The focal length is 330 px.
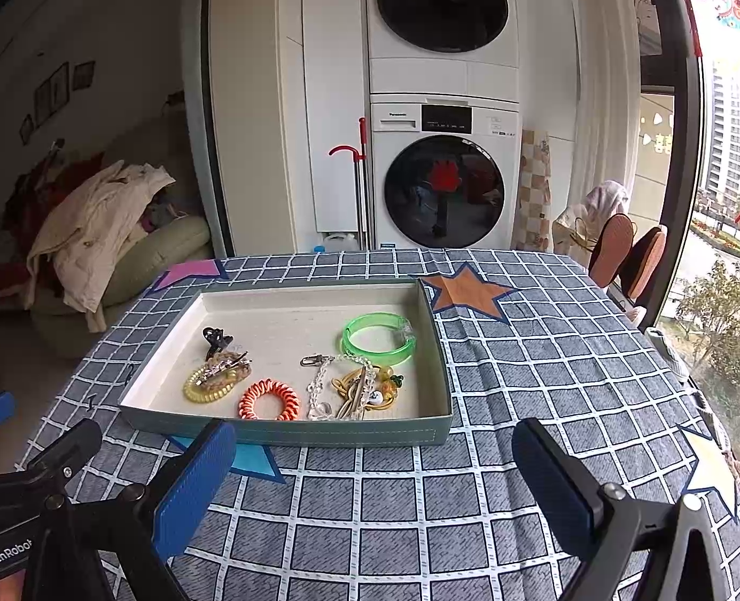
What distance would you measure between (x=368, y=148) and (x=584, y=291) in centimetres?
97.1

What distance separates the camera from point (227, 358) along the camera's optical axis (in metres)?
0.306

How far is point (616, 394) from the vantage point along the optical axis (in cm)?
25.0

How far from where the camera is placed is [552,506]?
63 mm

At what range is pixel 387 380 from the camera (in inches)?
11.11

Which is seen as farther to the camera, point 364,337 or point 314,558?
point 364,337

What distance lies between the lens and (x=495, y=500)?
0.598 ft

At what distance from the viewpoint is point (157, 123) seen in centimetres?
125.8

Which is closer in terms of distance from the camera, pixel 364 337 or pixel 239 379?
pixel 239 379

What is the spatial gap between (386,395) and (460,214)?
1170 millimetres

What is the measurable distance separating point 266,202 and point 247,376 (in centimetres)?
92.3

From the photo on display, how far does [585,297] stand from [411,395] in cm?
32.4

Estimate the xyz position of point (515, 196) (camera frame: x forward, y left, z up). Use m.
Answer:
(1.231, -0.600, 0.445)

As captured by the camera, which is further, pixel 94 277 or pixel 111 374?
pixel 94 277

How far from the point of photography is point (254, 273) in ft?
1.662

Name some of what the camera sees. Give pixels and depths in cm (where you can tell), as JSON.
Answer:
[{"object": "orange coil hair tie", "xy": [269, 400]}, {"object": "green bangle", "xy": [380, 338]}, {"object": "silver clip", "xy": [229, 366], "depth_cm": 29.5}, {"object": "shallow grey-green tray", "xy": [296, 434], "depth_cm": 22.1}]

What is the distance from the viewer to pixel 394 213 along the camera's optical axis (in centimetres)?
132.5

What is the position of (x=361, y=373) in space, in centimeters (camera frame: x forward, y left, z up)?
(29.5, 0.8, -6.6)
